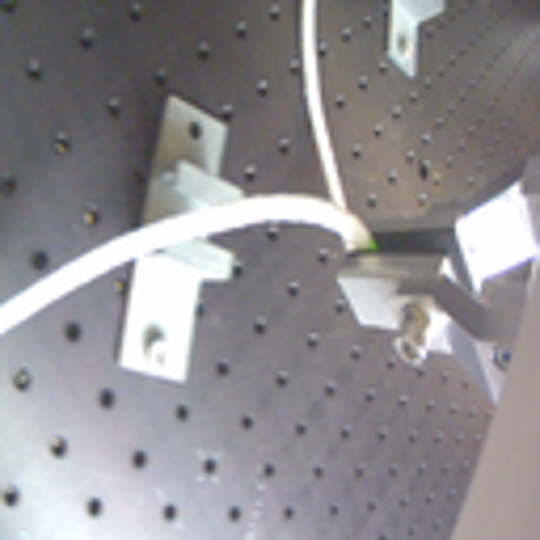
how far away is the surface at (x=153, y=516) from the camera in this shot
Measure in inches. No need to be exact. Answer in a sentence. Seen from the camera, the surface at (x=153, y=516) lies at a depth of 7 inches.
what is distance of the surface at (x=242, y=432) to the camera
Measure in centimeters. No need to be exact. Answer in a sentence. The distance from the camera to the surface at (x=242, y=432) is 21 centimeters.
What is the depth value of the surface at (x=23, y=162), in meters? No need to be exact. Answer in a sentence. The range from the camera to the surface at (x=23, y=162) is 0.15 meters.
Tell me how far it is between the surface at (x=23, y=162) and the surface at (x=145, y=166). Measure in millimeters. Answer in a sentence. The surface at (x=145, y=166) lies at a distance from the surface at (x=23, y=162) of about 51 millimeters.
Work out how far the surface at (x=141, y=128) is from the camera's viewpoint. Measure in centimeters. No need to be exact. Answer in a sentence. Along the camera's viewing axis, the surface at (x=141, y=128) is 18 centimeters out.
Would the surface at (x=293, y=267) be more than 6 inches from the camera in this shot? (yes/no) yes
